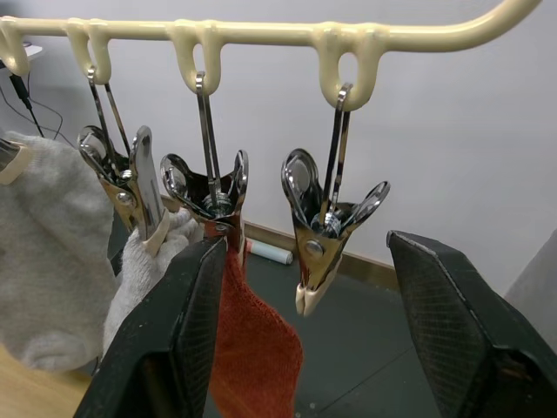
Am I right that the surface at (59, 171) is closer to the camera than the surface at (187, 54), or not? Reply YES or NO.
NO
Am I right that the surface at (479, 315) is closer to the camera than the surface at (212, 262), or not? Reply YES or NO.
YES
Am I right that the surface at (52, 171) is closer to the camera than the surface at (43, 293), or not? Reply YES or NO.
YES
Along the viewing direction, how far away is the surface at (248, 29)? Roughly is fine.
11 cm
